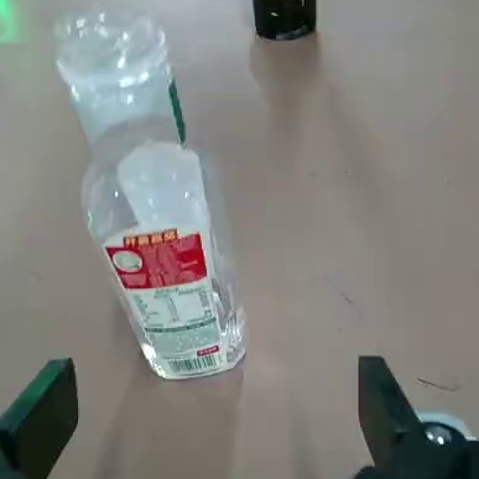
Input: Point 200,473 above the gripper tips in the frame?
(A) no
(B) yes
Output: (A) no
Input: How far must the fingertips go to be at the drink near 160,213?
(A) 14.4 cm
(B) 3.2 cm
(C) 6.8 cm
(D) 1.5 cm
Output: (C) 6.8 cm
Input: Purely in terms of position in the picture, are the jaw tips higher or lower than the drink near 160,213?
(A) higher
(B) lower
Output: (B) lower
